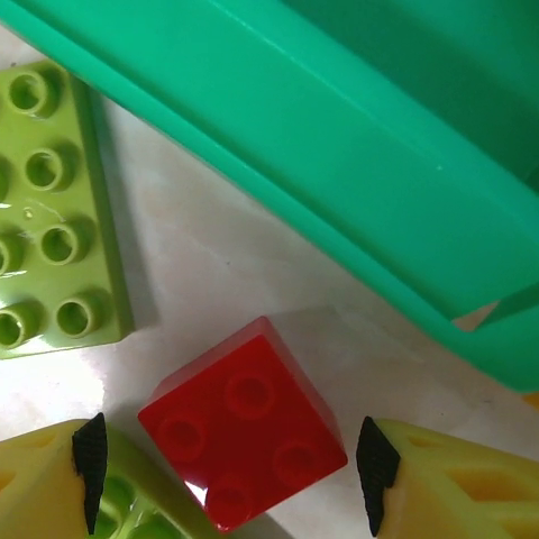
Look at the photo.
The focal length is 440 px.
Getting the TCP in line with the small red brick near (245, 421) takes 0 cm right and 1 cm up.
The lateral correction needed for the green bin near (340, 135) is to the right.
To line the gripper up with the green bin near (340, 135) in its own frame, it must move 6 cm up.
